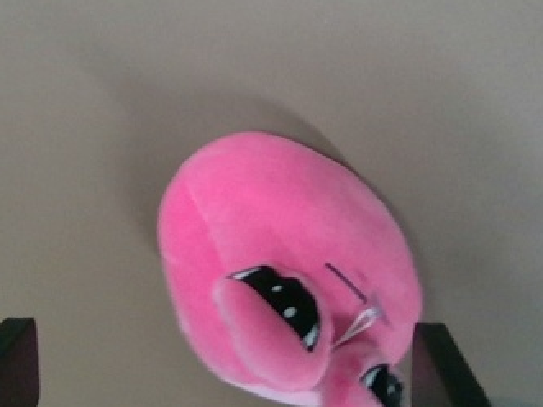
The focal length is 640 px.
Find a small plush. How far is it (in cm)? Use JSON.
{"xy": [287, 263], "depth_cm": 33.3}
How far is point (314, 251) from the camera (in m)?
0.342
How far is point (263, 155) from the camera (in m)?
0.384
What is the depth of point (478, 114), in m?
0.423
